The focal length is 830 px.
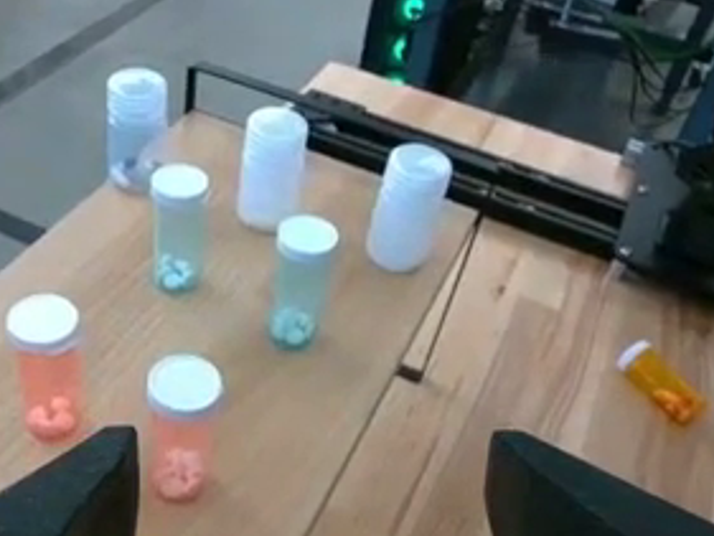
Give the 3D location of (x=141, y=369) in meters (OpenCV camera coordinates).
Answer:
(-0.099, 0.047, 0.367)

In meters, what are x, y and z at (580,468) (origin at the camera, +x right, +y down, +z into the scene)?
(0.025, 0.023, 0.095)

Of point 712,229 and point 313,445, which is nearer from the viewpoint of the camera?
point 313,445

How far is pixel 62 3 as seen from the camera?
287.2 centimetres

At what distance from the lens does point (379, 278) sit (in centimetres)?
44.6

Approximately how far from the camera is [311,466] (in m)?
0.344

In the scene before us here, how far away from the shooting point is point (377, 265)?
0.453m

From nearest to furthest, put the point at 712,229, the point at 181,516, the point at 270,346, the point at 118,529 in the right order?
the point at 118,529 < the point at 181,516 < the point at 270,346 < the point at 712,229

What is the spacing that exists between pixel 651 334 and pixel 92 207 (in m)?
0.452

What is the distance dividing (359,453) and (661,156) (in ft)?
1.545

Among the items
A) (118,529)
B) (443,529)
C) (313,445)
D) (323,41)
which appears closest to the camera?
(118,529)

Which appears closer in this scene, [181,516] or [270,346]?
[181,516]

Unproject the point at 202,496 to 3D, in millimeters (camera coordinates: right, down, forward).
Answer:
(-63, 92, 323)

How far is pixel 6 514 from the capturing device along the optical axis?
73mm

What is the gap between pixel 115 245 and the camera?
0.429m

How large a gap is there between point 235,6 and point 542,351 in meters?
2.684

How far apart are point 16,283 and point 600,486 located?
0.364 m

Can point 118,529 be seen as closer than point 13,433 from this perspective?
Yes

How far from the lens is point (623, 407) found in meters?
0.612

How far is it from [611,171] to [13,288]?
62.7 cm

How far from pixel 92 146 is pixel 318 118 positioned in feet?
5.339

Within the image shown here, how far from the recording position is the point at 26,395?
318mm

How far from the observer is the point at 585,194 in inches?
31.21
